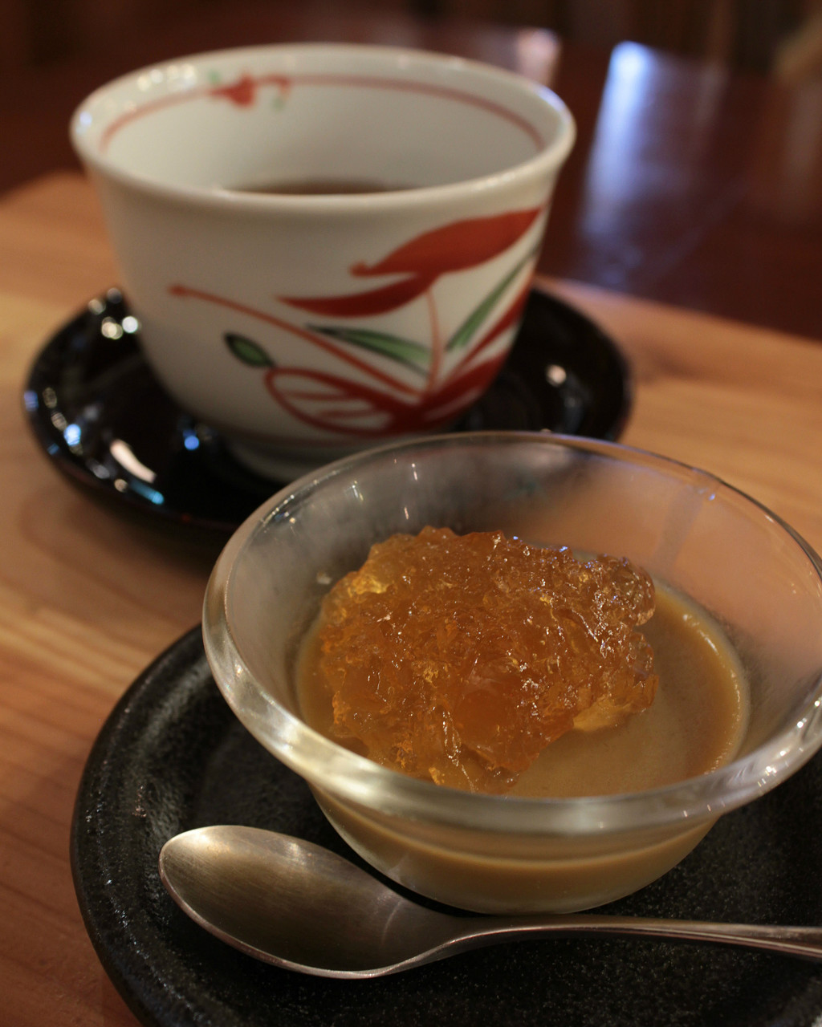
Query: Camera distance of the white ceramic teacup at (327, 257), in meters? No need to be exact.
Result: 0.26 meters
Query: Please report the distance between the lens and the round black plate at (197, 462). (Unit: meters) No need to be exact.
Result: 0.30 meters
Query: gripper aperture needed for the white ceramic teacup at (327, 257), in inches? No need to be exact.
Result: 3 inches
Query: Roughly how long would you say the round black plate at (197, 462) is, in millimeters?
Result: 119 millimeters
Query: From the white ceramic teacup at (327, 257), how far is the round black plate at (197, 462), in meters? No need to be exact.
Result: 0.05 meters
